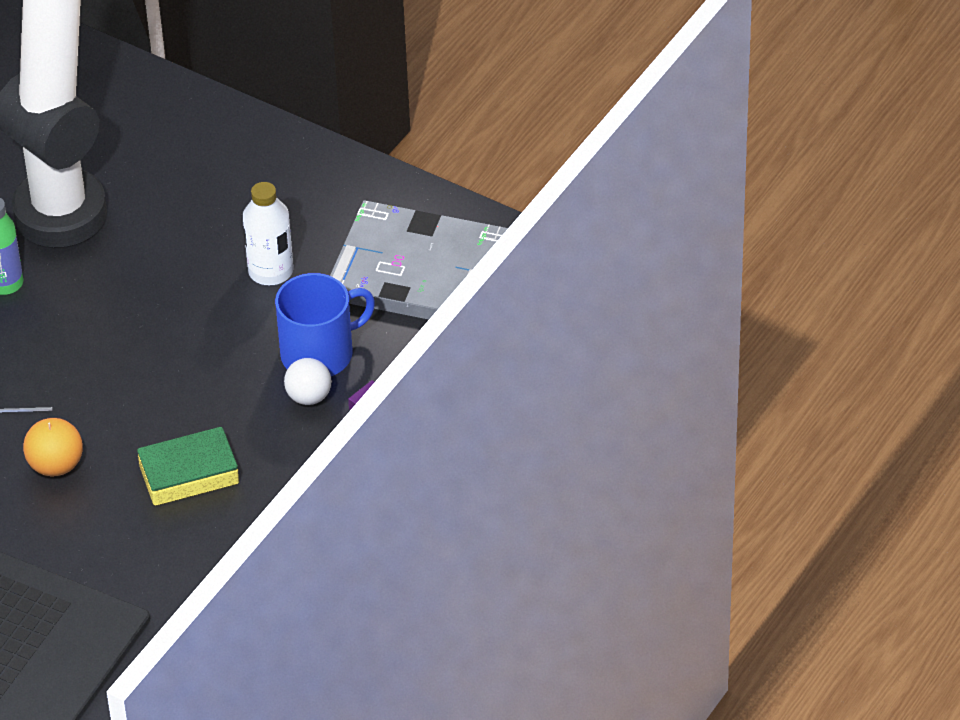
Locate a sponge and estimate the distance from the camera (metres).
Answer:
(188, 466), 4.592 metres

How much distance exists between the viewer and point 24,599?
176.59 inches

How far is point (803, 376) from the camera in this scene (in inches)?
227.19

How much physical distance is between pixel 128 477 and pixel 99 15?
4.210 feet

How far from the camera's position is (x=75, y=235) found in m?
4.875

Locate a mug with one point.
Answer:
[318,320]

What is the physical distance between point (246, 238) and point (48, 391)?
31.1 cm

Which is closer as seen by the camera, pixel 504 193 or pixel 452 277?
pixel 452 277

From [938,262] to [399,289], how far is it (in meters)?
1.385

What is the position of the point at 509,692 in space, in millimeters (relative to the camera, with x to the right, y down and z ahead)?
(35, 396, 4628)

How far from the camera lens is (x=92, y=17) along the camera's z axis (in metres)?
5.721

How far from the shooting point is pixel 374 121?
6016 mm

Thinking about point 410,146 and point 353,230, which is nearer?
point 353,230

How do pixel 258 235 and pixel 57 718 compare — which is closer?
pixel 57 718

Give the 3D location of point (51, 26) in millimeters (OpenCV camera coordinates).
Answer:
(-516, -401, 4670)

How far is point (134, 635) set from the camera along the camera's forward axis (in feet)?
14.593

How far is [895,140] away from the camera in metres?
6.105

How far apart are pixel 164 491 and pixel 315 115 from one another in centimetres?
145.8

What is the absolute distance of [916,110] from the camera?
6.149 metres
